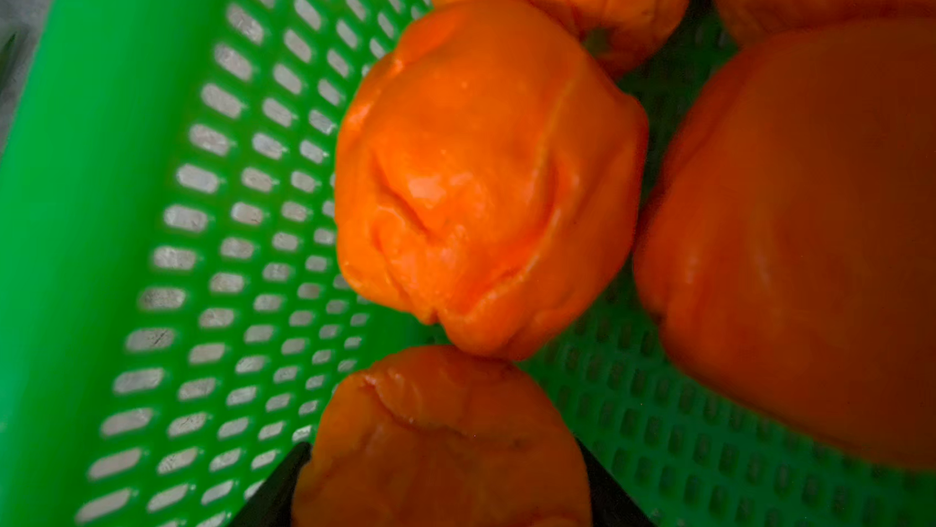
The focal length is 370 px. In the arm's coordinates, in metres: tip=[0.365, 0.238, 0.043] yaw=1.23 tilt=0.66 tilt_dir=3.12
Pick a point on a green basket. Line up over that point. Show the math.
Green basket: at (60, 275)
Going straight down, the gripper lands at: (432, 460)
Gap right in the picture ≈ -0.052 m
Gap up in the picture ≈ 0.041 m
Picture right, in the arm's axes = (cos(yaw), sin(yaw)) = (cos(1.23), sin(1.23)) = (0.334, 0.942)
Picture up, in the arm's axes = (-sin(yaw), cos(yaw)) = (-0.942, 0.334)
Move = gap right * picture right + gap up * picture up = -0.052 * (0.334, 0.942) + 0.041 * (-0.942, 0.334) = (-0.056, -0.035) m
New position = tip + move = (0.365, 0.238) + (-0.056, -0.035) = (0.309, 0.203) m
Length of the move = sqrt((-0.056)^2 + (-0.035)^2) = 0.066 m
Lined up already (within 0.02 m)? 0.066 >= 0.02, so no
